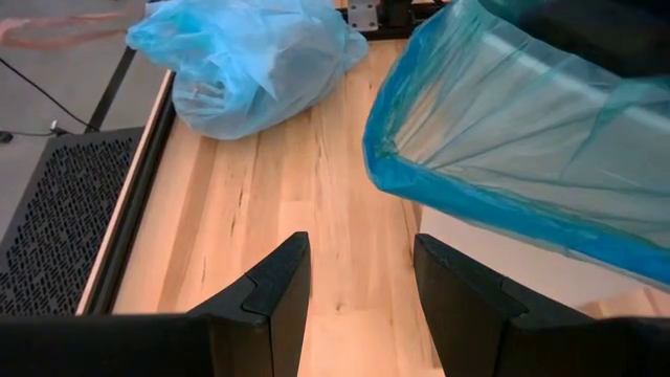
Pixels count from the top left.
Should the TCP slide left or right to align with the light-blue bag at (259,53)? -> Left.
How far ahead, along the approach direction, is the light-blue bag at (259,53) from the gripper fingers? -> Approx. 0.360 m.
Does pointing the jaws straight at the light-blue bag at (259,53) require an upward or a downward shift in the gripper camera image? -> Up.
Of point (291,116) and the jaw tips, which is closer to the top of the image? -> Point (291,116).
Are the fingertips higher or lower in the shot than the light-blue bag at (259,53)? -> Lower.
